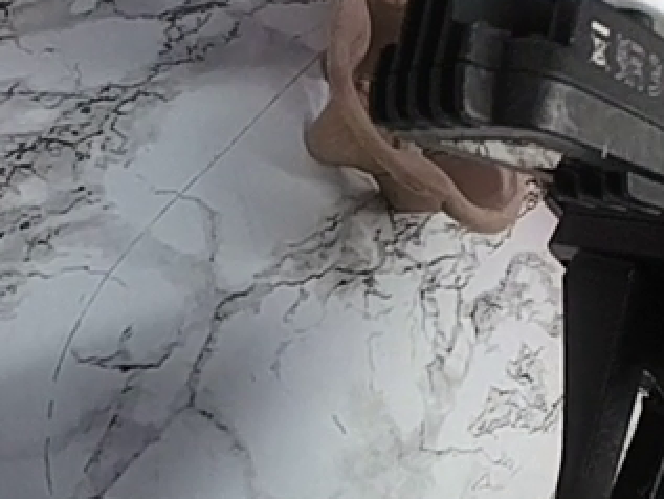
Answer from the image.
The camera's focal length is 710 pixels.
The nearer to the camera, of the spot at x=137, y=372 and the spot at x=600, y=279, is the spot at x=600, y=279.
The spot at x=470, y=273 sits 314mm from the camera.
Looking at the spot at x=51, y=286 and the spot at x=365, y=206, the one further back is the spot at x=365, y=206.
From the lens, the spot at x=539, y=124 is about 83mm away.
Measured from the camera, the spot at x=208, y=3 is 258mm away.
